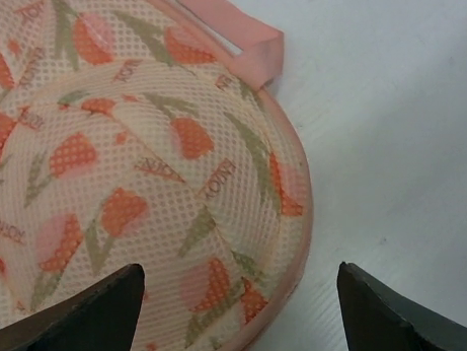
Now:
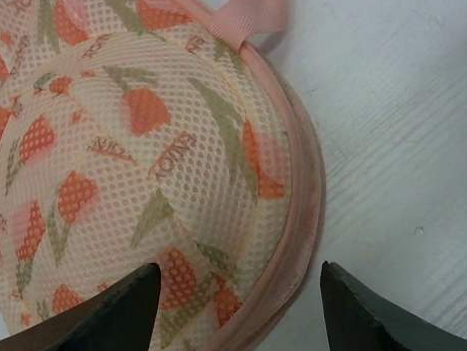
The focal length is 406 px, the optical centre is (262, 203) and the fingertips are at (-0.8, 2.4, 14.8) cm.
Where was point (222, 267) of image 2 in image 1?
[251, 273]
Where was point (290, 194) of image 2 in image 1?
[306, 213]
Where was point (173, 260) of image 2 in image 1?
[214, 268]
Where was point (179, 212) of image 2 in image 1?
[223, 227]
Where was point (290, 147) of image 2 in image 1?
[305, 175]
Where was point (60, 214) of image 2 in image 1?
[103, 227]
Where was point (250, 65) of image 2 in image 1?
[266, 104]
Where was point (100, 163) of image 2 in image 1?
[151, 182]
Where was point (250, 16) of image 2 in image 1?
[264, 63]
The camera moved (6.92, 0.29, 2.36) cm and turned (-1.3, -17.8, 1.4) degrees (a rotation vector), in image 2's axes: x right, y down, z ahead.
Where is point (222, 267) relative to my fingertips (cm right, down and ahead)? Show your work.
Same point in image 1: (251, 273)
Lens distortion: small
Without the rotation = (251, 273) rotated by (1.3, 17.8, -1.4) degrees = (382, 265)
Disparity in x = 382 - 222 = 160 px
Pixels from centre = 382 - 262 = 120 px
Depth = (focal length * move right - pixels from centre * move ahead) / disparity = (406 * 6.92 - 120 * 2.36) / 160 = (2809.52 - 283.2) / 160 = 2526.32 / 160 = 15.8 cm
Right of the camera = (x - centre x) * depth / focal length = (222 - 262) * 15.8 / 406 = -1.6 cm
Down from the camera = (y - centre y) * depth / focal length = (267 - 203) * 15.8 / 406 = 2.5 cm
From the fingertips = (right, down, depth) - fingertips = (-1.6, 2.5, 15.8) - (-0.8, 2.4, 14.8) = (-0.8, 0.1, 1.0) cm
Would the fingertips close on that exact spot? maybe
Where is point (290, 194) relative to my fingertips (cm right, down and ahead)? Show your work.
Same point in image 1: (306, 213)
Lens distortion: small
Without the rotation = (306, 213) rotated by (1.3, 17.8, -1.4) degrees = (443, 201)
Disparity in x = 443 - 290 = 153 px
Pixels from centre = 443 - 262 = 181 px
Depth = (focal length * move right - pixels from centre * move ahead) / disparity = (406 * 6.92 - 181 * 2.36) / 153 = (2809.52 - 427.16) / 153 = 2382.36 / 153 = 15.6 cm
Right of the camera = (x - centre x) * depth / focal length = (290 - 262) * 15.6 / 406 = 1.1 cm
Down from the camera = (y - centre y) * depth / focal length = (194 - 203) * 15.6 / 406 = -0.3 cm
From the fingertips = (right, down, depth) - fingertips = (1.1, -0.3, 15.6) - (-0.8, 2.4, 14.8) = (1.9, -2.7, 0.8) cm
Would the fingertips close on that exact spot? no
